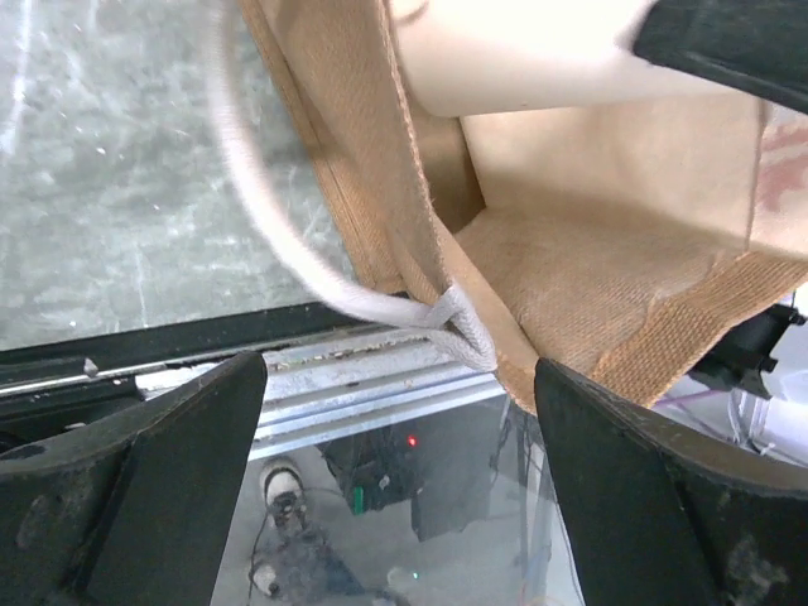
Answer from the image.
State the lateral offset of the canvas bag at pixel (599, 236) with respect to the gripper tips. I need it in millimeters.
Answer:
114 millimeters to the right
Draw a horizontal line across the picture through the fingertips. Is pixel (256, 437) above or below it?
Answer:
below
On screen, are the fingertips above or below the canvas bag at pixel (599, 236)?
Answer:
below
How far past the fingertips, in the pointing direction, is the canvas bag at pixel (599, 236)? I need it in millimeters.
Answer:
141 millimeters
